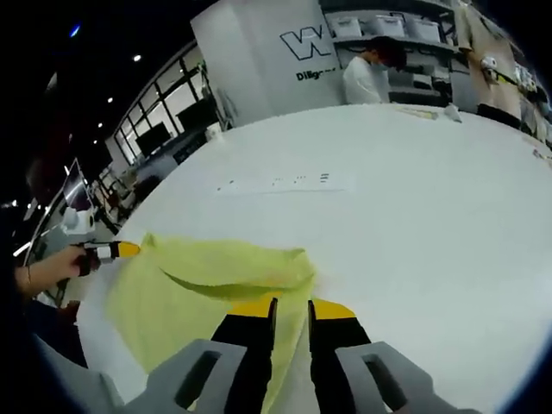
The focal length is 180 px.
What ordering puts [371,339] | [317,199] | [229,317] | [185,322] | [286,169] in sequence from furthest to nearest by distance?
1. [286,169]
2. [317,199]
3. [185,322]
4. [371,339]
5. [229,317]

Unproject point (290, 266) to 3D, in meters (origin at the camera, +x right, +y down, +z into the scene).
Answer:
(0.006, 0.051, 0.178)

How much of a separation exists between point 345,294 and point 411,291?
2.57 inches

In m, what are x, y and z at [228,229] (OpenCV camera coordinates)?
(-0.084, 0.022, 0.267)

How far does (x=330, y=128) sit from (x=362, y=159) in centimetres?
22.6

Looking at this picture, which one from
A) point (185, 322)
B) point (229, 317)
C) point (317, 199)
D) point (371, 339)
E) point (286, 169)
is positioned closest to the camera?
point (229, 317)

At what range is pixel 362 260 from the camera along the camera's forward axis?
0.558 feet

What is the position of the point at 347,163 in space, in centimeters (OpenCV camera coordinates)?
(11.3, -9.3, 30.8)

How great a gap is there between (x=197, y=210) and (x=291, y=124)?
460 mm

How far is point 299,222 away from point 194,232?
185 mm

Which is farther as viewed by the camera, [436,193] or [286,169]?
[286,169]

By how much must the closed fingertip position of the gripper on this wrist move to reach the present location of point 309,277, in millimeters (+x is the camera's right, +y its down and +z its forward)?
(12, 3, 36)

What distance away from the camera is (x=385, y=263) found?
158 mm

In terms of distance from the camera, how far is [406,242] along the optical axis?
165 millimetres

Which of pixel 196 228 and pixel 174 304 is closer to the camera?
pixel 174 304

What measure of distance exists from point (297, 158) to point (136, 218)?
53.0 cm

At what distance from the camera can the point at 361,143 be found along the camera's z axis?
352 millimetres

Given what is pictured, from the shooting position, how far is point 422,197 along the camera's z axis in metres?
0.198

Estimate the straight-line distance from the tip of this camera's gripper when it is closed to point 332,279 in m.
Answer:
0.053

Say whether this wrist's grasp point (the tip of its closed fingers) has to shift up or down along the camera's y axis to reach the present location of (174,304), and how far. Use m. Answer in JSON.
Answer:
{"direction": "down", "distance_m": 0.060}

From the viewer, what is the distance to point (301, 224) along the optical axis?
23.2cm

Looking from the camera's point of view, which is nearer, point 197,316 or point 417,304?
point 417,304

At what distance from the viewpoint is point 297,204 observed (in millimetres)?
263

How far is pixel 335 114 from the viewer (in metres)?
0.578

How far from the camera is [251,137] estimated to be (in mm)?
623

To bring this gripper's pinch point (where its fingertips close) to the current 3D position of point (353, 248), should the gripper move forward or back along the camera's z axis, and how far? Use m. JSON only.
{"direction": "forward", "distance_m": 0.056}

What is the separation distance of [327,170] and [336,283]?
206 mm
